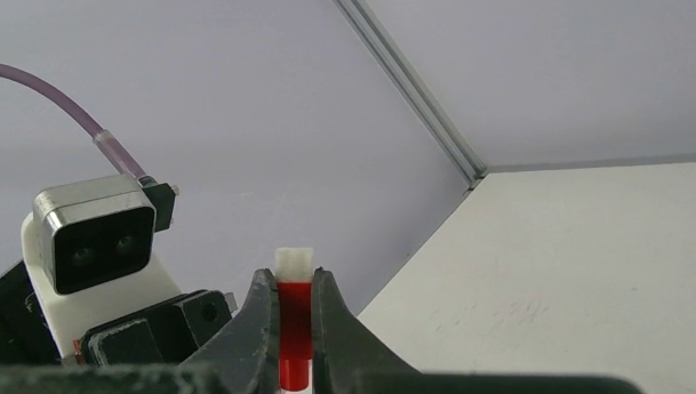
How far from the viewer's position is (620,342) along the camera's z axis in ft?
1.389

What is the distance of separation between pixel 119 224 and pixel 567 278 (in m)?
0.464

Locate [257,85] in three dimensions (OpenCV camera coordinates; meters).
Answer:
(-0.138, -0.168, 0.744)

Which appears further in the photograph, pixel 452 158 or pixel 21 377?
pixel 452 158

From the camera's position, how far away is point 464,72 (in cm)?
73.5

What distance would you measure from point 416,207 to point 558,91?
0.980 ft

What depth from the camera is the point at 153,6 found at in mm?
682

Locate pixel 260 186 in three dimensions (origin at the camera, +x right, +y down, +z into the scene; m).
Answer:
(-0.136, -0.015, 0.748)

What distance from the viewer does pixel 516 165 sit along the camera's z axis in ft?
2.611

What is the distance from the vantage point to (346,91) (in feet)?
2.632

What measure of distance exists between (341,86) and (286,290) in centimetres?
70.4

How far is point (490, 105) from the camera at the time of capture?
0.744m

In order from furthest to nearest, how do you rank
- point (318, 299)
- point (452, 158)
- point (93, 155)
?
1. point (452, 158)
2. point (93, 155)
3. point (318, 299)

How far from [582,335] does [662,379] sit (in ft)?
0.263

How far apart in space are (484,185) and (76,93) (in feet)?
2.015

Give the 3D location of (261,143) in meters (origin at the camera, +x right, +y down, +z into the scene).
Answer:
(-0.134, -0.081, 0.747)

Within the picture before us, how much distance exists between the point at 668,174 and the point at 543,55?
0.629 feet

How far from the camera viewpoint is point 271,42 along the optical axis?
0.752 metres

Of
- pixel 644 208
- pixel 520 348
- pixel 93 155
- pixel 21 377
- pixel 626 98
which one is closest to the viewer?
pixel 21 377

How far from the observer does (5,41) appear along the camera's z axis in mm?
608

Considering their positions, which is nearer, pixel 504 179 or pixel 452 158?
pixel 504 179

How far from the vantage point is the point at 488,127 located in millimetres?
778

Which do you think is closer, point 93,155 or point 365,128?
point 93,155
